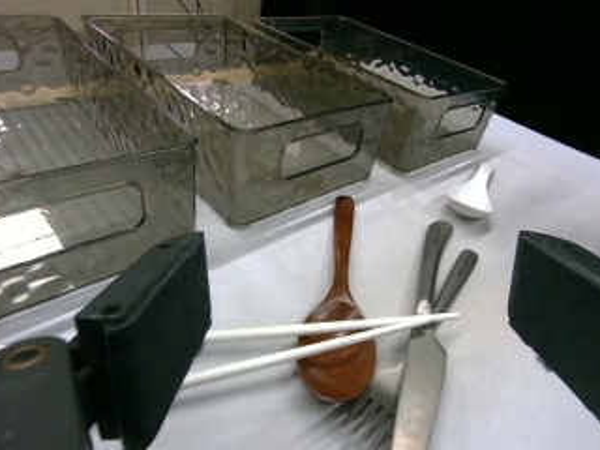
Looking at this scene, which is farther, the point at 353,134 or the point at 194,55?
the point at 194,55

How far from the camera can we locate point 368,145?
34.0 centimetres

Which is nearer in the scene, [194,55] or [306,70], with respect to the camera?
[306,70]

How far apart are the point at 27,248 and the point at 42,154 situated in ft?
0.370

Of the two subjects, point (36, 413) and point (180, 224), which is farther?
point (180, 224)

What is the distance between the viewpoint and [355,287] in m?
0.265

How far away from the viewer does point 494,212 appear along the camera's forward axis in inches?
14.15

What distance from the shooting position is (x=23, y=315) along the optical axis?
0.221 m

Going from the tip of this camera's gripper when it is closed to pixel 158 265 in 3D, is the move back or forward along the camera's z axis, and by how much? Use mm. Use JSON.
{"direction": "back", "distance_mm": 31}

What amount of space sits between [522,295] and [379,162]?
325mm

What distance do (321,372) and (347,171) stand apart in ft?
0.621

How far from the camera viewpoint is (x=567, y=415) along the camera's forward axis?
0.686ft

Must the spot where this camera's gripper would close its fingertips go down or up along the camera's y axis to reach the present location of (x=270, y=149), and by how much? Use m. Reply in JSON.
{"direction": "up", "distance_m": 0.057}

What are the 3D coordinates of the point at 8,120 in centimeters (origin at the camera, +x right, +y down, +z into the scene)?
(-25.1, -9.0, 36.7)

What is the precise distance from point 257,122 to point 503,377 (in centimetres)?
32.5

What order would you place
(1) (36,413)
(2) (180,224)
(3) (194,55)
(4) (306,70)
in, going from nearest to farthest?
(1) (36,413) → (2) (180,224) → (4) (306,70) → (3) (194,55)

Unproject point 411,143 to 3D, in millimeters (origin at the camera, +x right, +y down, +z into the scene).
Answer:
(103, -75, 367)

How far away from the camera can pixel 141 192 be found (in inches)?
8.99

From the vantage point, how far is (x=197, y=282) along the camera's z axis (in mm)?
91

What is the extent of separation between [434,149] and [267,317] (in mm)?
255

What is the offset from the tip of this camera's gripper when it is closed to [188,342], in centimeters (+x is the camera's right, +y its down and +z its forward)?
(-4.0, 1.7, -2.7)

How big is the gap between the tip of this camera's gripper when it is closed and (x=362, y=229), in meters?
0.204

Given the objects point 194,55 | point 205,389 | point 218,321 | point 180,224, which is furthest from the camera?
point 194,55

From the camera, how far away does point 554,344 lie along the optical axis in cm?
8.0

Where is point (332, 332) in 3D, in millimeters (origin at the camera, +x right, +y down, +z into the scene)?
(18, 58, 217)

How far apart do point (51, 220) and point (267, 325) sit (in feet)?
0.528

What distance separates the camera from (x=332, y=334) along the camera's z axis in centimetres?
21.7
